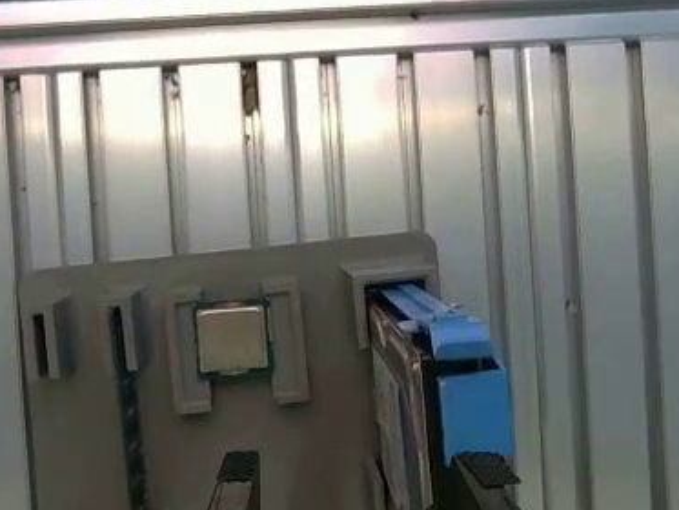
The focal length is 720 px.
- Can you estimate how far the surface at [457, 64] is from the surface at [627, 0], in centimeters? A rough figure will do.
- I'd say 10 cm.
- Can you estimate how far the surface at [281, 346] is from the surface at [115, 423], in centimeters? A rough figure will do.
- I'd say 9 cm.
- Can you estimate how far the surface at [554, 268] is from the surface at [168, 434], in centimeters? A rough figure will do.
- I'd say 21 cm.
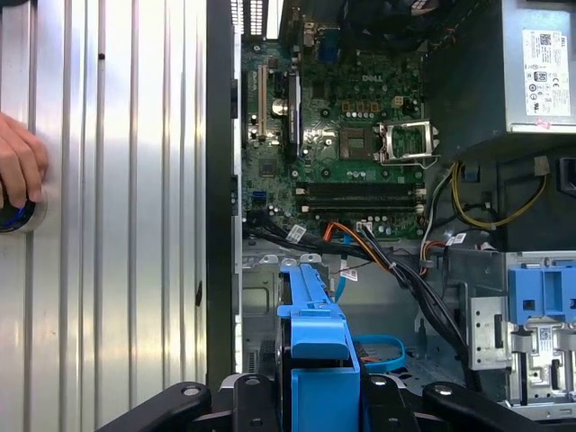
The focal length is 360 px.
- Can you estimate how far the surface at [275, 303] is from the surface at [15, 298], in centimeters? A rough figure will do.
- I'd say 31 cm.
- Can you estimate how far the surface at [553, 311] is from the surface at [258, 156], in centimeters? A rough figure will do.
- I'd say 33 cm.
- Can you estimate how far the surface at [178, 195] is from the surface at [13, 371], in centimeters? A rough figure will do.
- I'd say 28 cm.
